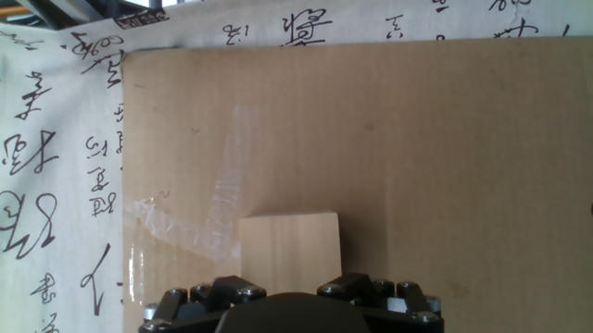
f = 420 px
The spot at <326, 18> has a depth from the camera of 31.7 cm.
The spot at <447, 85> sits 31.3 cm from the camera.
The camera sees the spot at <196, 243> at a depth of 29.7 cm.
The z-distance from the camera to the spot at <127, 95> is 31.0 cm.
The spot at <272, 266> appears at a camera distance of 23.9 cm.
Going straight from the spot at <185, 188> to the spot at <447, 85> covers 20.7 cm.
